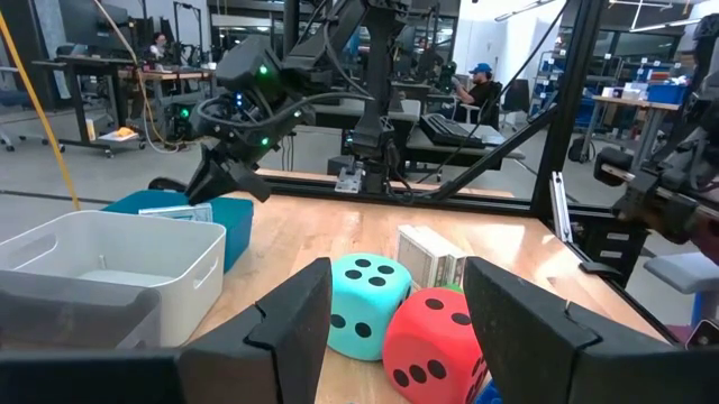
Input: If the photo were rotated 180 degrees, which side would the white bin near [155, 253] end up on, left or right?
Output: right
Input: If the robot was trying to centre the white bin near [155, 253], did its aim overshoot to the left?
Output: no
